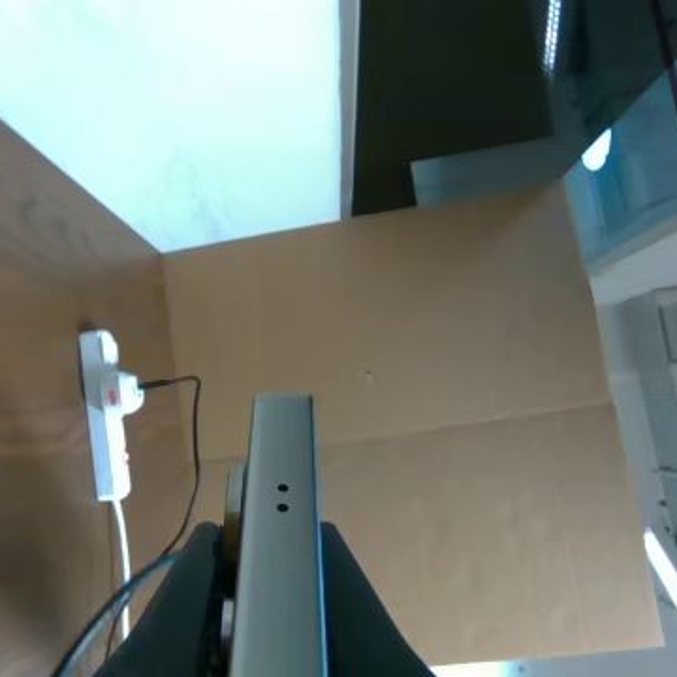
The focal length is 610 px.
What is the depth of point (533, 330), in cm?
106.7
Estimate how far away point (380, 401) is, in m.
1.102
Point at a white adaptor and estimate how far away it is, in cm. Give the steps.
Position in the image: (108, 384)
Endpoints: (105, 331), (126, 495)
Apparent size = √((126 − 105)² + (495 − 331)²) = 165 px
True size ≈ 20.6 cm
Distance from the camera = focal length × true size / apparent size = 610 × 20.6 / 165 = 76.2 cm
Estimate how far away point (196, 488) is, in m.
1.143
